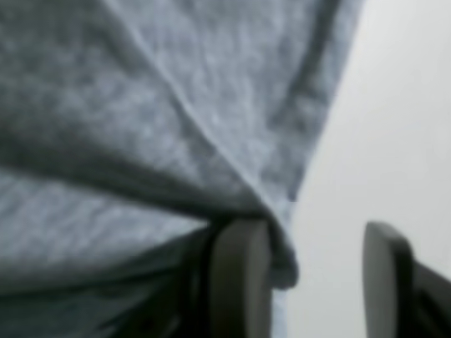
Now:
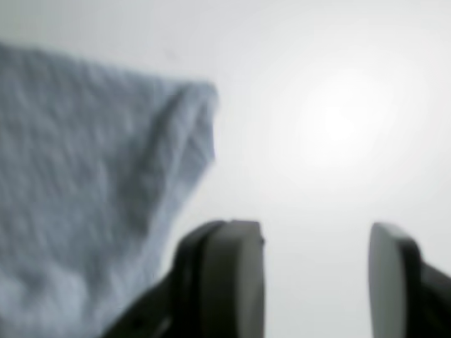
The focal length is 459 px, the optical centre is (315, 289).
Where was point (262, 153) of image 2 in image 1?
out of view
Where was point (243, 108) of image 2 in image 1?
out of view
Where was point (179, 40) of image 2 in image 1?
out of view
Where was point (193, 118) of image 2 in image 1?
out of view
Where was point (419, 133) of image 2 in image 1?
out of view
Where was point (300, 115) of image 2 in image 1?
out of view
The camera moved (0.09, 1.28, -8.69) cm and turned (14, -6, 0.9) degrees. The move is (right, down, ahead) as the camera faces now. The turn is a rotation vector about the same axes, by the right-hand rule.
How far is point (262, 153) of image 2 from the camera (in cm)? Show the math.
Same point in image 1: out of view, so can't triangulate
Estimated depth ≈ 24.0 cm
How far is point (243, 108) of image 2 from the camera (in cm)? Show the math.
Same point in image 1: out of view, so can't triangulate
Estimated depth ≈ 23.3 cm
